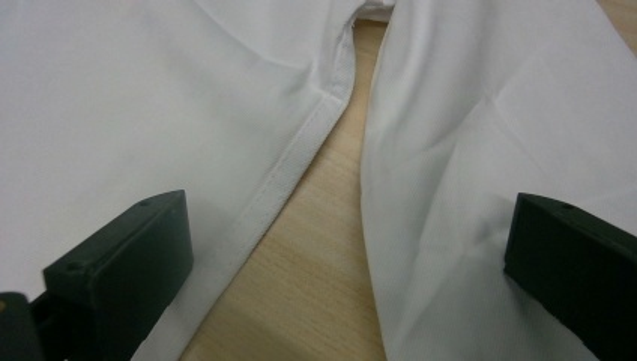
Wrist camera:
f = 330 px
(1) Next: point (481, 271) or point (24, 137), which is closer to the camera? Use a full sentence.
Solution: In the depth comparison of point (481, 271) and point (24, 137), the closer one is point (481, 271).
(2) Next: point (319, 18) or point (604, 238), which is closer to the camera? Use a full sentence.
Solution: In the depth comparison of point (319, 18) and point (604, 238), the closer one is point (604, 238).
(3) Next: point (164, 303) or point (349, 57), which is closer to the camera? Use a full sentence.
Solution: In the depth comparison of point (164, 303) and point (349, 57), the closer one is point (164, 303).
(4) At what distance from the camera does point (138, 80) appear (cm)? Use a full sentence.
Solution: Point (138, 80) sits 12.8 cm from the camera.
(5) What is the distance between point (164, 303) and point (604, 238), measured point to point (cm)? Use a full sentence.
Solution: The distance of point (164, 303) from point (604, 238) is about 9.1 cm.
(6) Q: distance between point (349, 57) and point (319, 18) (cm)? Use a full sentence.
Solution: The real-world distance between point (349, 57) and point (319, 18) is approximately 2.8 cm.
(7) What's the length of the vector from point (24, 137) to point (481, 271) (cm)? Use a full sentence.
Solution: Going straight from point (24, 137) to point (481, 271) covers 16.0 cm.
